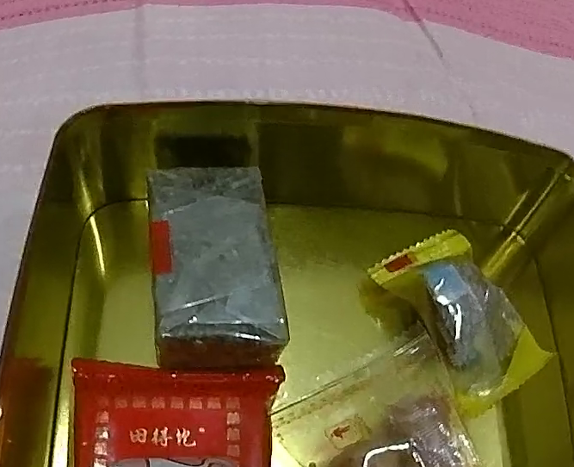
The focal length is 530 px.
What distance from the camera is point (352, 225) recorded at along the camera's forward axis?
194 mm

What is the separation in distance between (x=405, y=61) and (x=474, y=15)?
97 mm

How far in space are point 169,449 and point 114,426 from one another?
1.7cm

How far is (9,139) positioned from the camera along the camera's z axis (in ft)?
0.661

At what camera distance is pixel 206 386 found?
0.138m

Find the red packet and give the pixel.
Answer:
[176, 444]

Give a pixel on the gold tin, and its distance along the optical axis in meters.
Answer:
[27,272], 0.115 meters

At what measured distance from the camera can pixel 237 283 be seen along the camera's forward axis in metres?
0.142

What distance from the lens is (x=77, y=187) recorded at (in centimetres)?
15.4

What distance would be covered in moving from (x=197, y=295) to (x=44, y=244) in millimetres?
43

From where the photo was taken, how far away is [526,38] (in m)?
0.311

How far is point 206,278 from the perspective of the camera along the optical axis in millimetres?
142

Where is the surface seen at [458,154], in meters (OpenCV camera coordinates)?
(0.058, -0.029, 0.173)

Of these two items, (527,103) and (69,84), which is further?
(527,103)

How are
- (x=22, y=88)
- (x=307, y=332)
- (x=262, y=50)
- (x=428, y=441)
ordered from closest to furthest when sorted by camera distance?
(x=428, y=441)
(x=307, y=332)
(x=22, y=88)
(x=262, y=50)

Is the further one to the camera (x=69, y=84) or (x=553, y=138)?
(x=553, y=138)

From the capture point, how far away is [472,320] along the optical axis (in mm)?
153

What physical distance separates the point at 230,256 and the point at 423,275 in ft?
0.200

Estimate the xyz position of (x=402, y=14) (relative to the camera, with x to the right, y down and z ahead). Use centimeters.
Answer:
(7.3, -13.2, 29.3)
